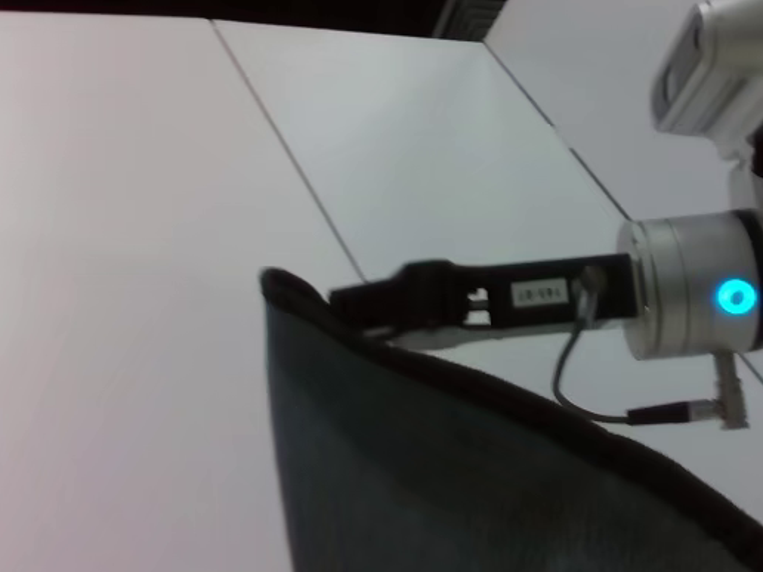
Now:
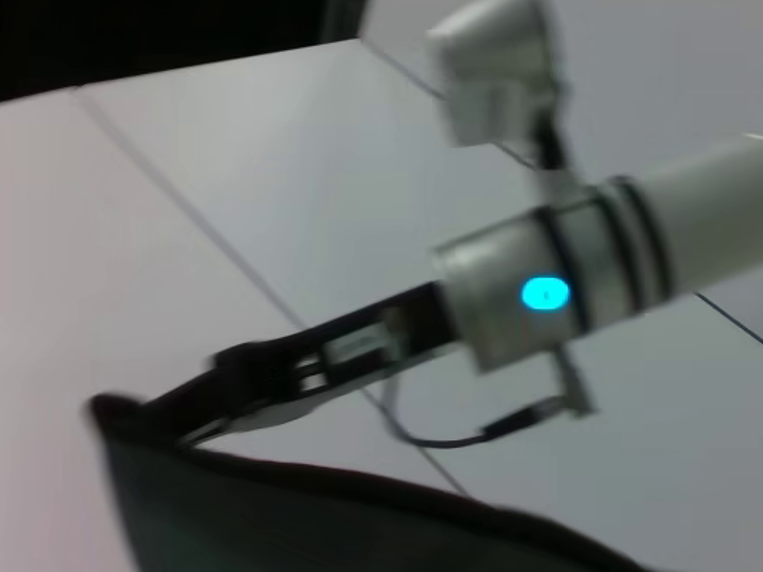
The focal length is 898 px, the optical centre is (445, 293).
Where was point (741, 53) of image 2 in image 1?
out of view
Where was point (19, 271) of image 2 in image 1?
[124, 177]
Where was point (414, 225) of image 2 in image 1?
[496, 232]
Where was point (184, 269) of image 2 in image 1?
[274, 216]
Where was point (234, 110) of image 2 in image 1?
[352, 79]
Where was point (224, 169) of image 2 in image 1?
[330, 132]
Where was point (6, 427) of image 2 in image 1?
[81, 319]
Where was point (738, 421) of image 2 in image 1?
out of view
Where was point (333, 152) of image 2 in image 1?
[435, 144]
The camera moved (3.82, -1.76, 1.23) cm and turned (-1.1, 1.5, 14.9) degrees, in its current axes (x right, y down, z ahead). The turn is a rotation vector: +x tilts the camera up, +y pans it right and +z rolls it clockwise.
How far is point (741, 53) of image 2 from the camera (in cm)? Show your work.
Same point in image 1: out of view, so can't triangulate
Estimated depth ≈ 81.6 cm
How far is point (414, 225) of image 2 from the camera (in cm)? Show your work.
Same point in image 1: (496, 232)
Lens distortion: small
Corrected for the turn = (496, 232) rotated by (1.1, -1.5, -14.9) degrees = (453, 207)
Shift in x = 453 − 414 = 39 px
Pixels from centre = 453 − 445 = 8 px
Depth = (focal length × move right − pixels from centre × move ahead) / shift = (898 × 3.82 − 8 × 1.23) / 39 = (3430.36 − 9.84) / 39 = 3420.52 / 39 = 87.7 cm
